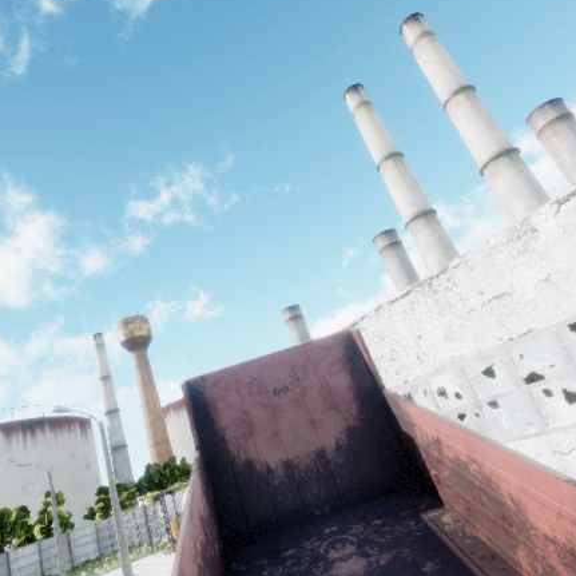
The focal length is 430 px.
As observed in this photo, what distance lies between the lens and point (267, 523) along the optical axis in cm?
620

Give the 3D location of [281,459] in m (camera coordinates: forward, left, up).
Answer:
(6.60, 0.13, -2.69)

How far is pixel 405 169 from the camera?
124 ft

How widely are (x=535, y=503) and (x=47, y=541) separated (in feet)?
176

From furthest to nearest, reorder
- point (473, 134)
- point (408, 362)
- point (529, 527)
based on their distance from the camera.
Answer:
point (473, 134) → point (408, 362) → point (529, 527)

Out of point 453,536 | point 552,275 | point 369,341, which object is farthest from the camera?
point 369,341

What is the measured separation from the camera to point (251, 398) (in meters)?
7.00

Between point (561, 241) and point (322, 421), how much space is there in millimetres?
8428

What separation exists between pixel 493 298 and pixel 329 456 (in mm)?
8252

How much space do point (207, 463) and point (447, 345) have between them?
950cm

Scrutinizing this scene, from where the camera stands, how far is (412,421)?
5937mm

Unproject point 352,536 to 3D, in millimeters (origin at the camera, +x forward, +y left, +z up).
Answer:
(5532, -801, -3229)

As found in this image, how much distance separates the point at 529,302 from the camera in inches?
474

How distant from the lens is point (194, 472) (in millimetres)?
5407

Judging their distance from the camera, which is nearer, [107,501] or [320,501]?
[320,501]

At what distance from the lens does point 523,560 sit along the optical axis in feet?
13.7

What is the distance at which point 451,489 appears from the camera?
534 cm

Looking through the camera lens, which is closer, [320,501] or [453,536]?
[453,536]

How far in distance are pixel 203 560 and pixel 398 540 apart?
2.41 metres

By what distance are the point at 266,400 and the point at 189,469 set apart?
57.1 metres

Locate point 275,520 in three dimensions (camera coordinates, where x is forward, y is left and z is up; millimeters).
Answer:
(6219, 203, -3453)

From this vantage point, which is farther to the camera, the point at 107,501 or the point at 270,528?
the point at 107,501

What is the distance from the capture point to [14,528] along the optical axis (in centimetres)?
4428
